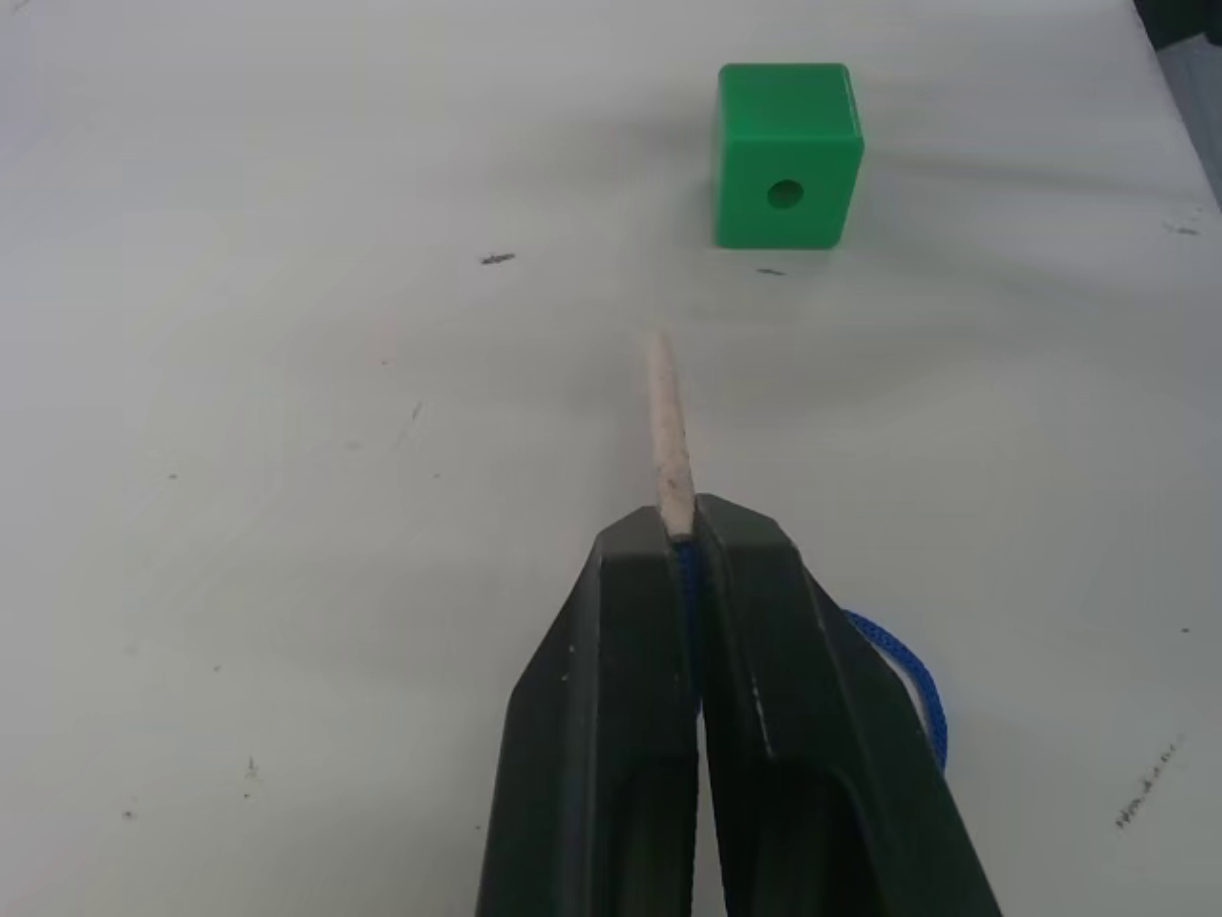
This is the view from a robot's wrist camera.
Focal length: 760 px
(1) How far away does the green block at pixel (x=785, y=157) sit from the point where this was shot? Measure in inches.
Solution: Around 6.1 inches
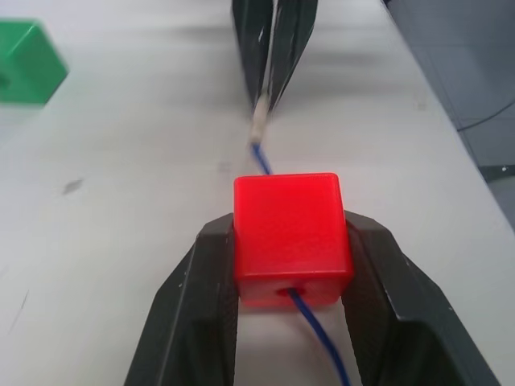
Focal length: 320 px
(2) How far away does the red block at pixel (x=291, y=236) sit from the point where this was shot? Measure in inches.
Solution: Around 3.1 inches
